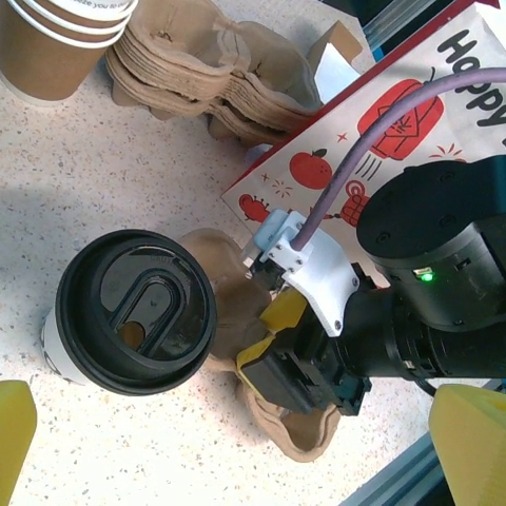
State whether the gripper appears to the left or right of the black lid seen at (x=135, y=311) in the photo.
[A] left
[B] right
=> [B] right
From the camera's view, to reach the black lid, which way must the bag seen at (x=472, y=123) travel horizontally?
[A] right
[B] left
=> [B] left
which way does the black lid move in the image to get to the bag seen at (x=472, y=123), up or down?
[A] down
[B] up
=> [B] up
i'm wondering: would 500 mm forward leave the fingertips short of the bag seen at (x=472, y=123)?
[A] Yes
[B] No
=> [B] No
